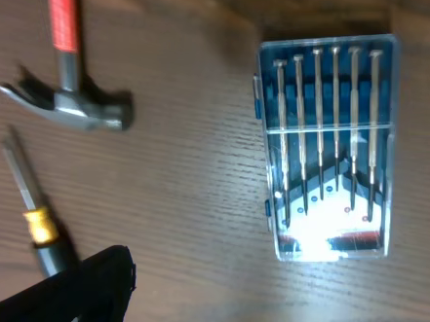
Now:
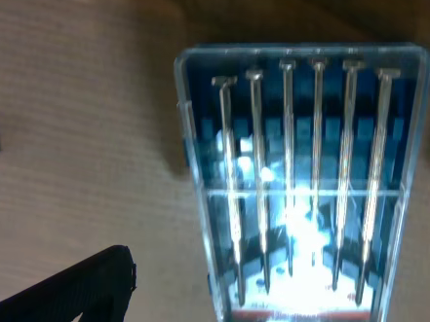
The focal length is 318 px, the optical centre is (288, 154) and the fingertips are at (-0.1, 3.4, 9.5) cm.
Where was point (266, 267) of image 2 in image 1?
[305, 194]
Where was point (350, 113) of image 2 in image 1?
[355, 79]
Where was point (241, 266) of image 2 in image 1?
[288, 194]
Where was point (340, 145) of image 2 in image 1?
[350, 100]
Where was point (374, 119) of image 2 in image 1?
[370, 82]
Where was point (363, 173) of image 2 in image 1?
[366, 118]
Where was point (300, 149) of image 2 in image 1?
[326, 104]
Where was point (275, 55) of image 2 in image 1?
[310, 45]
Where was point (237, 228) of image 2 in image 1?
[286, 161]
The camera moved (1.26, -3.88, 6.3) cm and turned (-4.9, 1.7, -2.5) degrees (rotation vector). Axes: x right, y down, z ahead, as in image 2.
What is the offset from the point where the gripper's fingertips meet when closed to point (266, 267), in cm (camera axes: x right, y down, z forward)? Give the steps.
Match in image 1: (305, 194)
Lens distortion: small
Corrected for the turn = (305, 194) rotated by (4.9, -1.7, 2.5) degrees = (294, 167)
Parallax in y = 167 − 267 = -100 px
Pixels from centre = 167 − 154 = 13 px
Depth = (focal length × move down − pixels from centre × move ahead) / parallax = (318 × (-3.88) − 13 × 6.3) / (-100) = (-1233.84 − 81.9) / (-100) = -1315.74 / (-100) = 13.2 cm
Right of the camera = (x − centre x) × depth / focal length = (266 − 288) × 13.2 / 318 = -0.9 cm
Down from the camera = (y − centre y) × depth / focal length = (267 − 154) × 13.2 / 318 = 4.7 cm
Offset = (right, down, depth) − fingertips = (-0.9, 4.7, 13.2) − (-0.1, 3.4, 9.5) = (-0.8, 1.3, 3.7) cm
Between the fingers? no
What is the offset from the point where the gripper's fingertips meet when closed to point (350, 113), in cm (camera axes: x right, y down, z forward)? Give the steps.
Match in image 1: (355, 79)
Lens distortion: small
Corrected for the turn = (355, 79) rotated by (4.9, -1.7, 2.5) degrees = (351, 53)
Parallax in y = 53 − 113 = -60 px
Pixels from centre = 53 − 154 = -101 px
Depth = (focal length × move down − pixels from centre × move ahead) / parallax = (318 × (-3.88) − (-101) × 6.3) / (-60) = (-1233.84 − (-636.3)) / (-60) = -597.54 / (-60) = 10.0 cm
Right of the camera = (x − centre x) × depth / focal length = (350 − 288) × 10.0 / 318 = 1.9 cm
Down from the camera = (y − centre y) × depth / focal length = (113 − 154) × 10.0 / 318 = -1.3 cm
Offset = (right, down, depth) − fingertips = (1.9, -1.3, 10.0) − (-0.1, 3.4, 9.5) = (2.0, -4.7, 0.5) cm
Between the fingers? no
